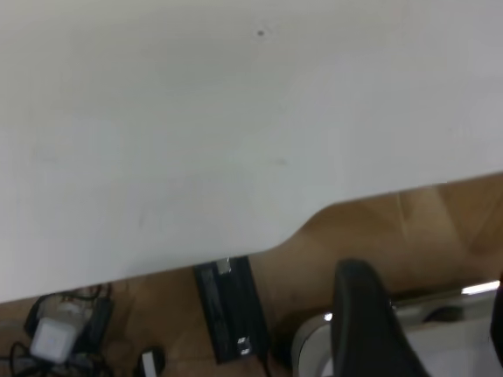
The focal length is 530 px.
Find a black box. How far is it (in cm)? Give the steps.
Pixel: (227, 309)
Endpoints: (206, 320), (261, 306)
Apparent size = √((261 - 206)² + (320 - 306)²) = 57 px
Real size ≈ 13.7 cm
Distance = focal length · real size / apparent size = 530 · 13.7 / 57 = 127.4 cm
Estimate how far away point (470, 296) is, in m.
0.922
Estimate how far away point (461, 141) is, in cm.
39.8
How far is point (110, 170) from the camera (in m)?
0.391
